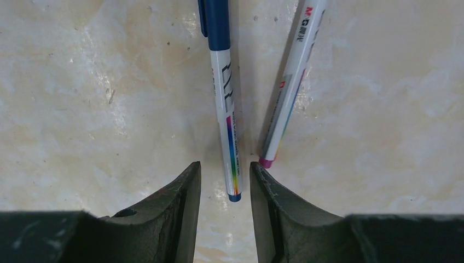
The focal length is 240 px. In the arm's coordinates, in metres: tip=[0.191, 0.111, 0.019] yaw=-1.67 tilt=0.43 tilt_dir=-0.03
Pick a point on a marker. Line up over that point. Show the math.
Marker: pixel (311, 15)
Where the gripper would land: (225, 165)
Error right in the picture ≈ 0.041 m
Error up in the picture ≈ 0.085 m
Picture right, in the arm's axes = (cos(yaw), sin(yaw)) = (cos(-1.67), sin(-1.67)) = (-0.099, -0.995)
Picture up, in the arm's axes = (-sin(yaw), cos(yaw)) = (0.995, -0.099)
Move = error right × picture right + error up × picture up = 0.041 × (-0.099, -0.995) + 0.085 × (0.995, -0.099) = (0.081, -0.049) m
Target = tip + move = (0.191, 0.111) + (0.081, -0.049) = (0.272, 0.062) m
Length of the move = √(0.081² + (-0.049)²) = 0.095 m
Lined up before the move (within 0.02 m)? 0.095 ≥ 0.02, so no
